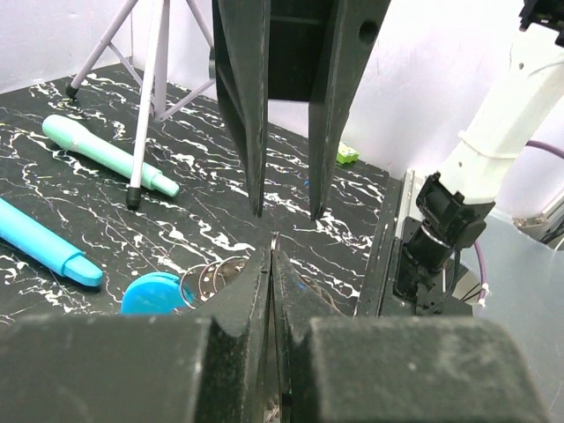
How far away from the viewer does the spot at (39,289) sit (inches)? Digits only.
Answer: 14.1
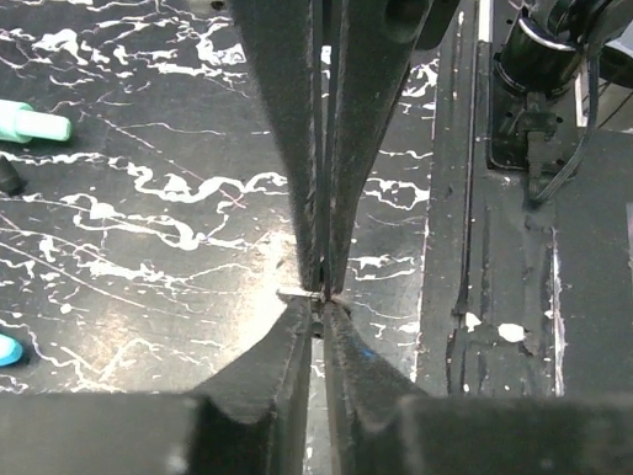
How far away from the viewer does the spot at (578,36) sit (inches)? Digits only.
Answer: 12.7
